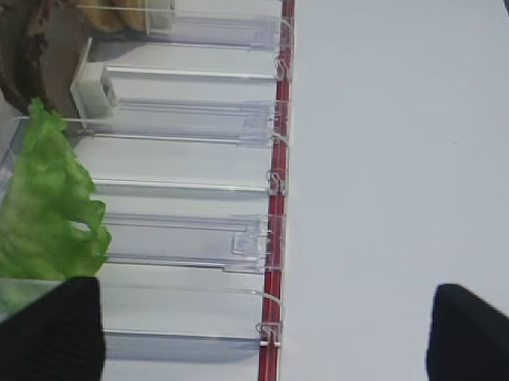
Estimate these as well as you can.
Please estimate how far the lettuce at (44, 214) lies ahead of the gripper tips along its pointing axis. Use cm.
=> 14.8
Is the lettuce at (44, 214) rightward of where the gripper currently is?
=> No.
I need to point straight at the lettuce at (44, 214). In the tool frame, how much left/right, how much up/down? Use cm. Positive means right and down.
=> [-11.4, 4.1]
